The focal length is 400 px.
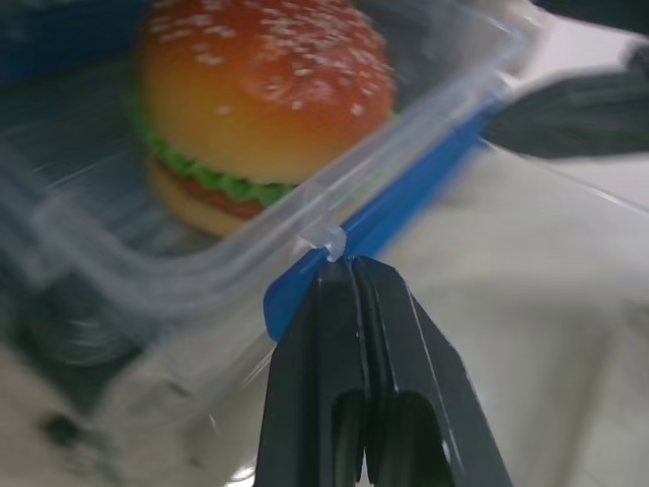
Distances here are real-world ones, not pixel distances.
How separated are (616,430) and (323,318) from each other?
139 millimetres

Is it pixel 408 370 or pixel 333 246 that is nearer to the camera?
pixel 408 370

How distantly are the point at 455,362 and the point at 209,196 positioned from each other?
4.48 inches

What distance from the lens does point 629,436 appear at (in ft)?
0.458

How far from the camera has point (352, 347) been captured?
0.208 feet

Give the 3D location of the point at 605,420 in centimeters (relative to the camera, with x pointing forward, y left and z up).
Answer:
(14.4, -10.2, -6.4)

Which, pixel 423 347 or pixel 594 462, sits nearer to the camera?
pixel 423 347

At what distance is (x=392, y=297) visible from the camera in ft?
0.239

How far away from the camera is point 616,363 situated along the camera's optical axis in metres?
0.159

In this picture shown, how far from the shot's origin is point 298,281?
0.095 meters

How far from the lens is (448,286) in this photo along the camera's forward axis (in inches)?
7.11

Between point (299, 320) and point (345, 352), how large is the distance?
12 millimetres

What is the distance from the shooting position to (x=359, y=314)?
0.069 m

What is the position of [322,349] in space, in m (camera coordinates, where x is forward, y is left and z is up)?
(0.063, 0.000, -0.016)

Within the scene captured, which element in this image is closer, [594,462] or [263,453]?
[263,453]

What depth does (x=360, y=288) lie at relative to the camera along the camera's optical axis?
0.075m

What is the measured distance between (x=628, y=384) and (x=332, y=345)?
151mm

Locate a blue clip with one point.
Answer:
[405, 193]
